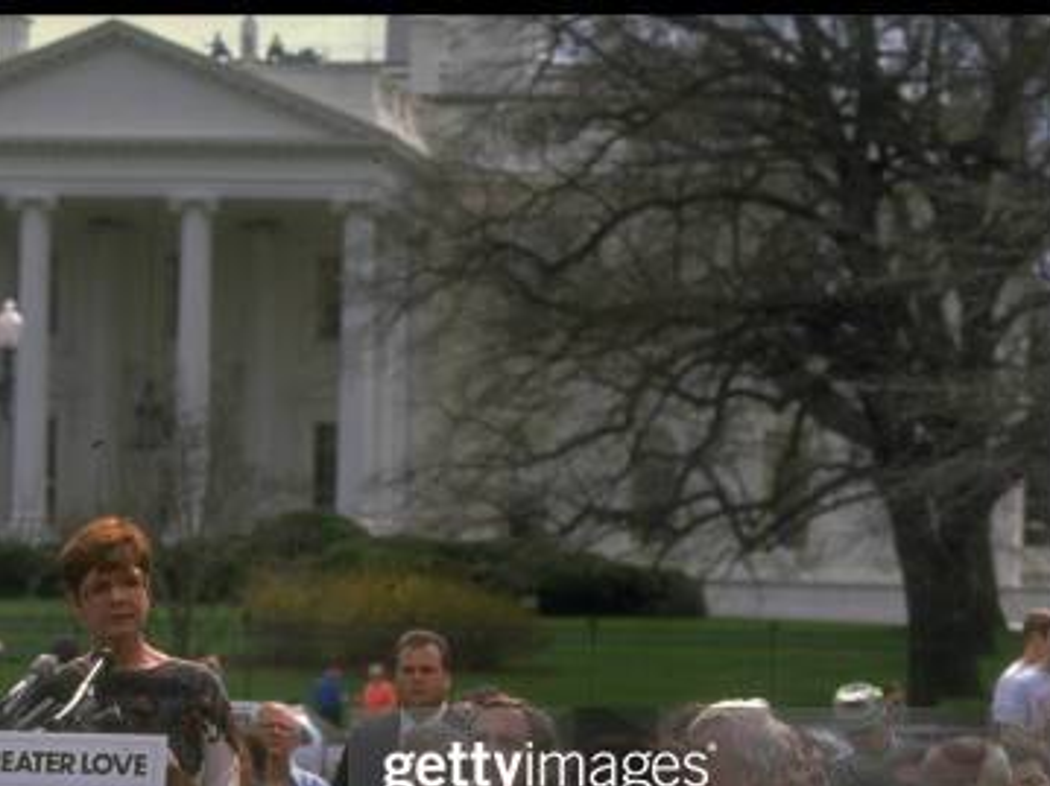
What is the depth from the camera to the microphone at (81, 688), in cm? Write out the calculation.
Edge pixels: (100, 648), (60, 729)
Real span parallel to the image plane: about 22.5 cm
Span in pixels = sqrt((100 - 60)^2 + (729 - 648)^2) = 90 px
Focal length: about 6210 px
Depth = focal length * real span / span in pixels = 6210 * 22.5 / 90 = 1552.5 cm
